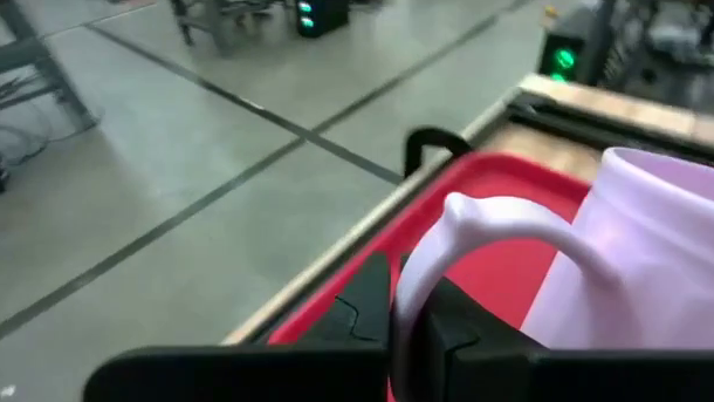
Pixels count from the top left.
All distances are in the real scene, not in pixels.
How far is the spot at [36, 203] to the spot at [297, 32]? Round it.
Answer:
244 cm
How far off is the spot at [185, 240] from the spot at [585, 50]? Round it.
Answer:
187 cm
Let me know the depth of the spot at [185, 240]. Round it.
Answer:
175 cm
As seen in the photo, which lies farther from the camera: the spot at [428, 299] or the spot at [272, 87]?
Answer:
the spot at [272, 87]
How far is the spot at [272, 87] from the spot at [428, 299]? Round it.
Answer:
290 cm
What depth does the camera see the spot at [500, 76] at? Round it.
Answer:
257 cm
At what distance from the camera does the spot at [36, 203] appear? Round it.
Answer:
207 cm
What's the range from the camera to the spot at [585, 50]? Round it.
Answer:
145 cm
